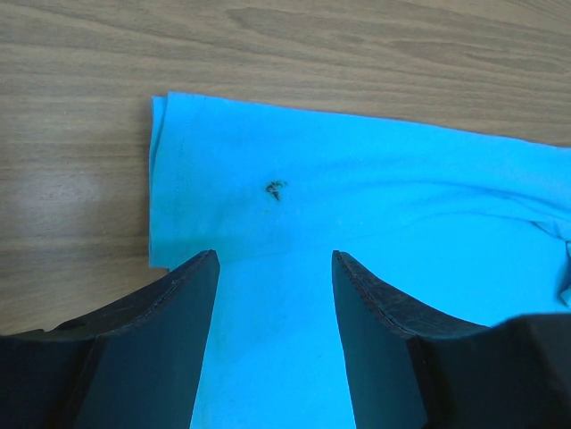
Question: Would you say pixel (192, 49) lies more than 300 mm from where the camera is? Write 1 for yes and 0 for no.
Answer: 0

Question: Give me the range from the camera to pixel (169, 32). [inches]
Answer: Its depth is about 7.0 in.

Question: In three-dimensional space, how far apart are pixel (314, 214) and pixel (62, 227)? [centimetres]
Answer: Close to 13.5 cm.

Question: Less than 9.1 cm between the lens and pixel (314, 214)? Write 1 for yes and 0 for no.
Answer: 0

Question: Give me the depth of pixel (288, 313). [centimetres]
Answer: Approximately 22.3 cm.

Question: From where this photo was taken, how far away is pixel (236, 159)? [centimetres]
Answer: 19.4 cm or so.

